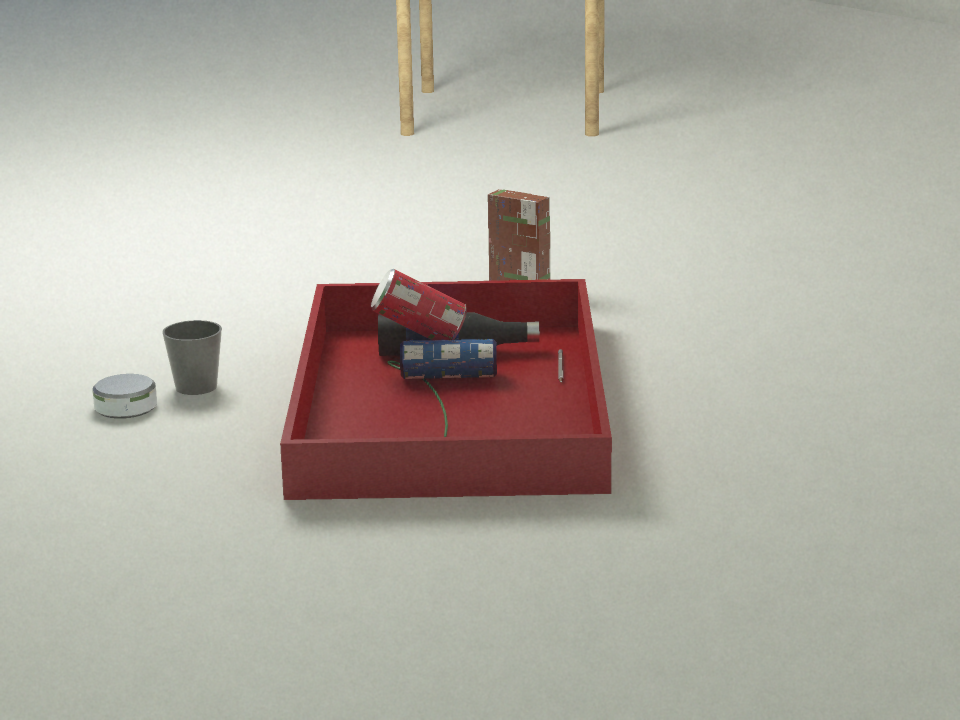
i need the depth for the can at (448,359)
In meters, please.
Approximately 2.7 metres.
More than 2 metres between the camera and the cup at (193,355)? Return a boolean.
true
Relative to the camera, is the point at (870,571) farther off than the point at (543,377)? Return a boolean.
false
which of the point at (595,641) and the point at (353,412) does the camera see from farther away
The more distant is the point at (353,412).
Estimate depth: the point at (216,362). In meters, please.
2.7 metres from the camera.
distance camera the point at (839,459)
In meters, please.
2.5 metres or so.
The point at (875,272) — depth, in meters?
Estimated at 3.2 metres.
